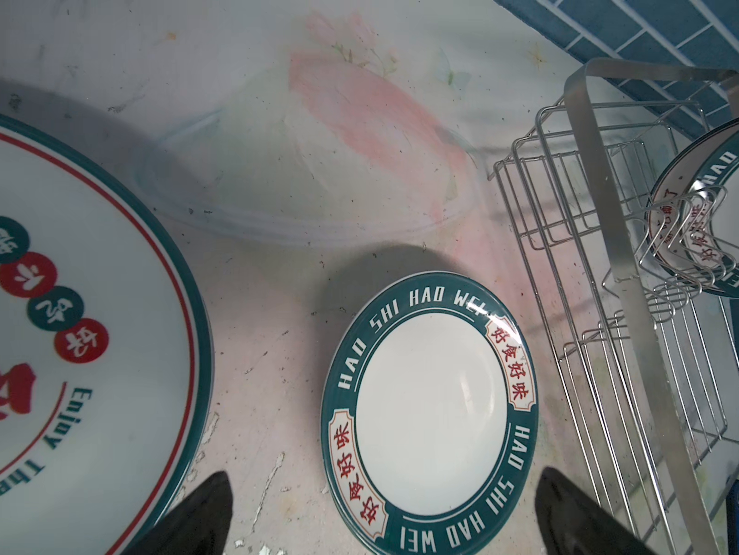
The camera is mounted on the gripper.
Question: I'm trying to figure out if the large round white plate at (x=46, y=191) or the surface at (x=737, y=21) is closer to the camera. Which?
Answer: The large round white plate at (x=46, y=191)

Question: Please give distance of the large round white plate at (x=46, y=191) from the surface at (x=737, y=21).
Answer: ~68.9 cm

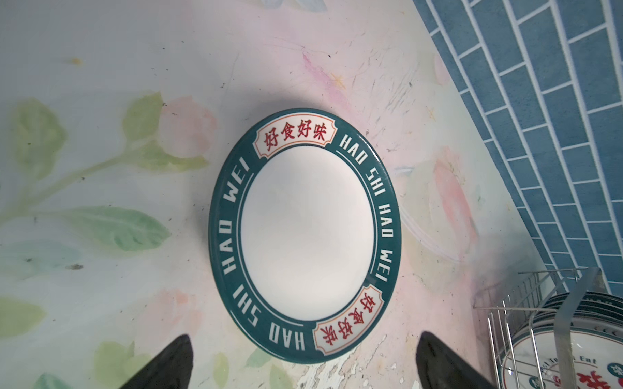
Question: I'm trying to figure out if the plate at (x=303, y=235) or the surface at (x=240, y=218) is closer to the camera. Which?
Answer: The surface at (x=240, y=218)

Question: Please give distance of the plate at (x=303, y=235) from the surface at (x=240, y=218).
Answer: ~6.4 cm

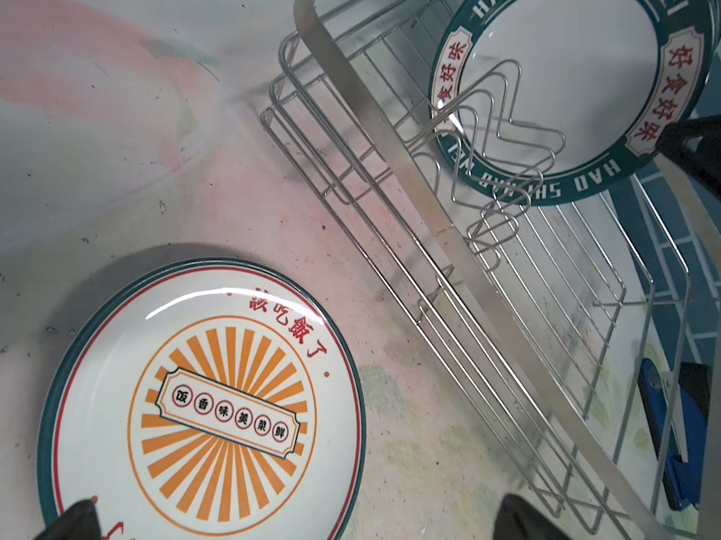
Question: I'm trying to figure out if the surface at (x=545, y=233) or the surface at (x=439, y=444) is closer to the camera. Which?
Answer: The surface at (x=439, y=444)

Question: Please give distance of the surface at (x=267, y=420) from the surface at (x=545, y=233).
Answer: ~38.4 cm

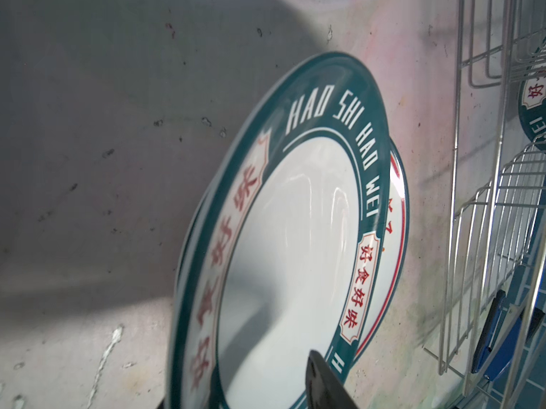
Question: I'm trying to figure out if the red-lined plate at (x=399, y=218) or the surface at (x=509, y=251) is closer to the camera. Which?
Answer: The red-lined plate at (x=399, y=218)

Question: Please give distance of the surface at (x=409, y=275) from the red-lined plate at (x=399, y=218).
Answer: ~9.7 cm

